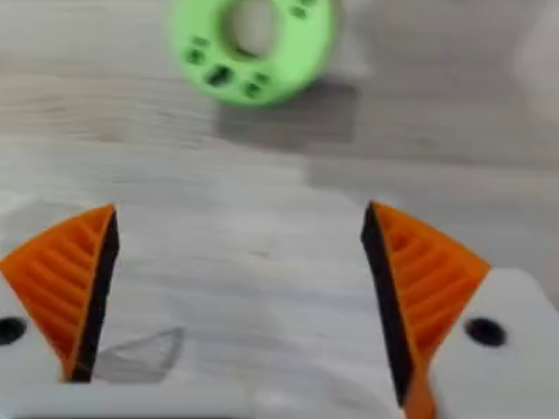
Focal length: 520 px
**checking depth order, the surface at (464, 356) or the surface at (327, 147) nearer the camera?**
The surface at (464, 356).

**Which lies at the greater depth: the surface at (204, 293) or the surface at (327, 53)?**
The surface at (204, 293).

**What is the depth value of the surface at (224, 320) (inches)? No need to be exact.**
15 inches.

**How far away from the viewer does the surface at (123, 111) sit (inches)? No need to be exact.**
13 inches.

